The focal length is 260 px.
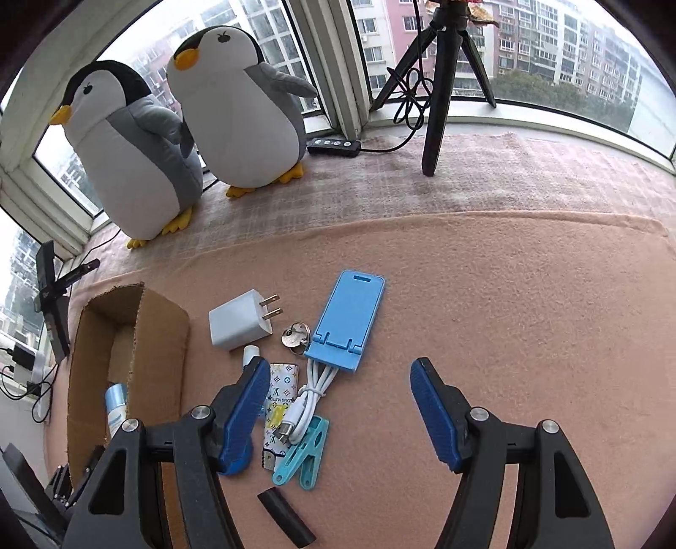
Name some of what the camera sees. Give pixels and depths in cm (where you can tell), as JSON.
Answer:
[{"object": "black tripod", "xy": [439, 85]}, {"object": "white charger", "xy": [237, 325], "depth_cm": 18.3}, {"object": "pink blanket", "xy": [507, 304], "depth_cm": 16.5}, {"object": "small black remote", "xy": [333, 147], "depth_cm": 30.4}, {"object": "window", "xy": [549, 55]}]

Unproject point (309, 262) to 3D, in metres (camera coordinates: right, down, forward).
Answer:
(-0.026, -0.021, 0.221)

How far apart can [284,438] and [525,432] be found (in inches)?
5.58

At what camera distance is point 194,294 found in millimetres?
234

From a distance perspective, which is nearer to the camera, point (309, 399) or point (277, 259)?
point (309, 399)

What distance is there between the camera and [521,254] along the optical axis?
0.182 meters

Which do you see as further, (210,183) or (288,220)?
(210,183)

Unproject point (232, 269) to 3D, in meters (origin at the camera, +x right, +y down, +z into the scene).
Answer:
(-0.103, -0.017, 0.235)

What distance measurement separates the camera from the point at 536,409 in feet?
0.397

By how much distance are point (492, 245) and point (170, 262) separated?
352mm

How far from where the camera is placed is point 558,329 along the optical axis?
0.143m

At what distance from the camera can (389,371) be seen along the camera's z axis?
0.541ft

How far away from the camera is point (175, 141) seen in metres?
0.238

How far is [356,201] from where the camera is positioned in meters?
0.252

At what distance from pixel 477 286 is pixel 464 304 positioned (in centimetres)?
2.0

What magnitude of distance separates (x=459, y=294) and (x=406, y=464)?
0.410ft

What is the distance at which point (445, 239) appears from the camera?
20.4 centimetres

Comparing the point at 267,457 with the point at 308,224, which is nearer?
the point at 267,457
